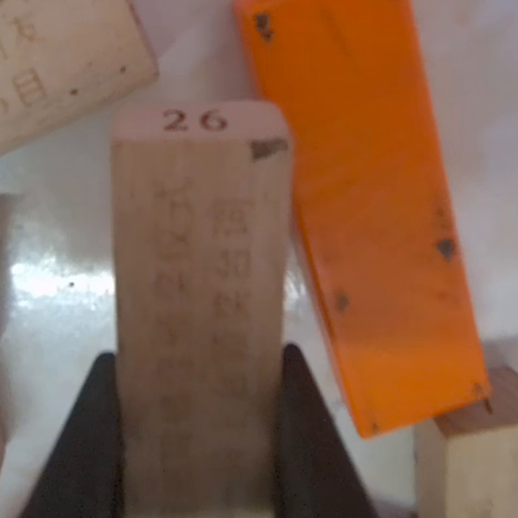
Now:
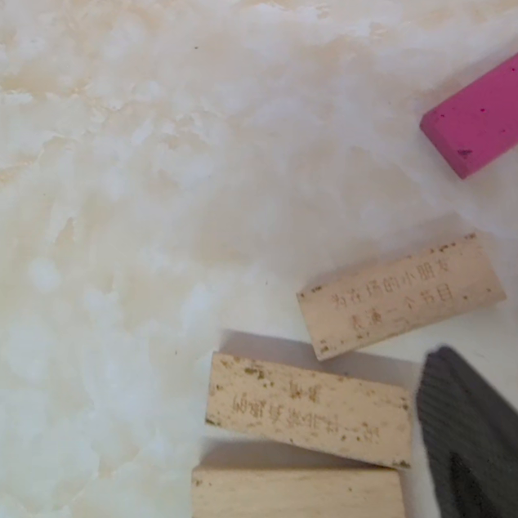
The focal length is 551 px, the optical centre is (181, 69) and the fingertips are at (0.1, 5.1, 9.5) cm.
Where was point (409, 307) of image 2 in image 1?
out of view
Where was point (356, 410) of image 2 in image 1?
out of view
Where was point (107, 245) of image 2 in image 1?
out of view
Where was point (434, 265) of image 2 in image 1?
[5, 32]
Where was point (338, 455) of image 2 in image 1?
out of view
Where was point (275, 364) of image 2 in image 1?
out of view
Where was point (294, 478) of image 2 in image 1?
out of view
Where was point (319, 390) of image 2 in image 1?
out of view
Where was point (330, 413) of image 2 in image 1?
out of view
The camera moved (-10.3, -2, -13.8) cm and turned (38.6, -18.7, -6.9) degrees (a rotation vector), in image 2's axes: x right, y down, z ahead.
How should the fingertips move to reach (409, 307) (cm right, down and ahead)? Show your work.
Match in image 1: out of view, so can't triangulate
Estimated depth ≈ 21.4 cm
Right of the camera ≈ 8.9 cm
Down from the camera ≈ 8.6 cm
Offset = (right, down, depth) - fingertips = (8.9, 8.6, 21.4) - (0.1, 5.1, 9.5) = (8.8, 3.5, 11.9) cm
Between the fingers? no
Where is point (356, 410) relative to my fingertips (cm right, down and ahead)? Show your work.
Match in image 1: out of view, so can't triangulate
Estimated depth ≈ 20.4 cm
Right of the camera ≈ 6.5 cm
Down from the camera ≈ 11.8 cm
Offset = (right, down, depth) - fingertips = (6.5, 11.8, 20.4) - (0.1, 5.1, 9.5) = (6.4, 6.7, 10.9) cm
Between the fingers? no
